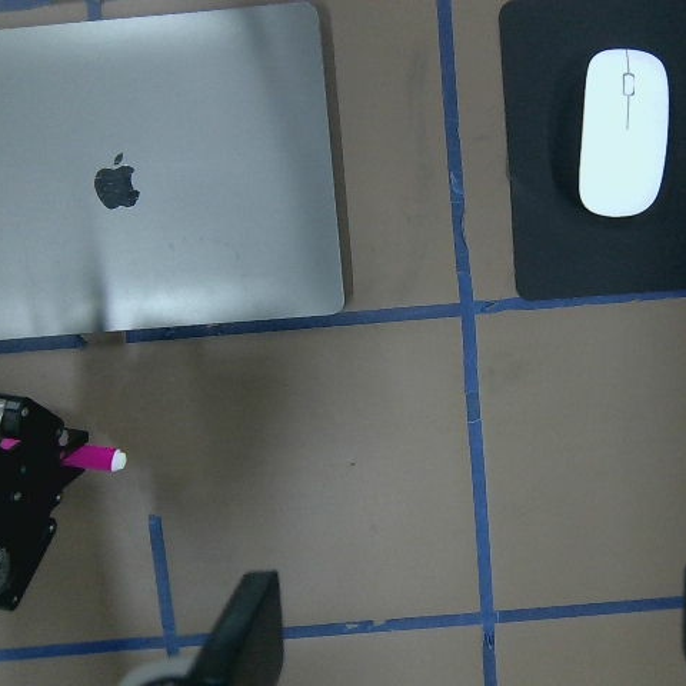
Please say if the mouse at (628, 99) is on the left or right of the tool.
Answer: Right.
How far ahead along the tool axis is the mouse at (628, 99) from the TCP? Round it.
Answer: 30 centimeters.
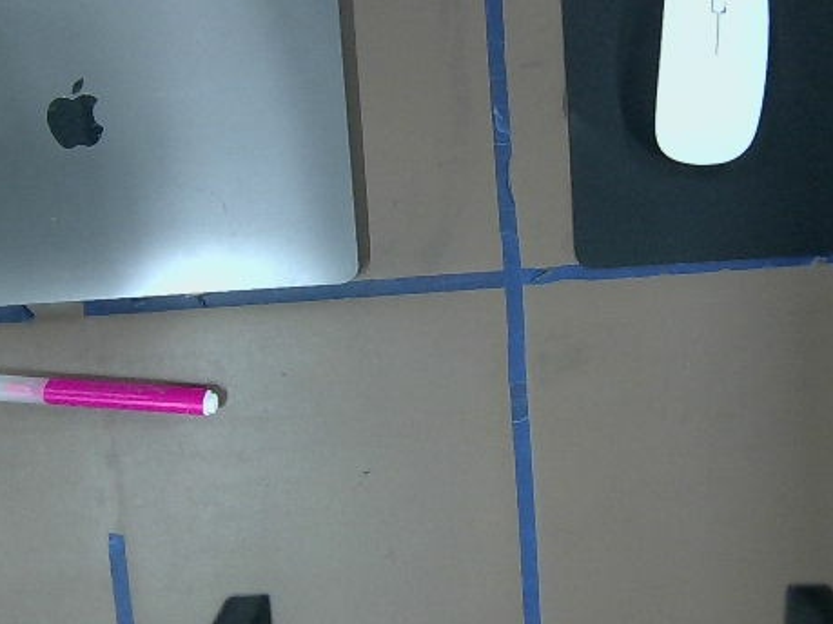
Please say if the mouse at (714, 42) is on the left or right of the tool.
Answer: Right.
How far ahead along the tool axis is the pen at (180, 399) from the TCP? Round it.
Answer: 31 centimeters.
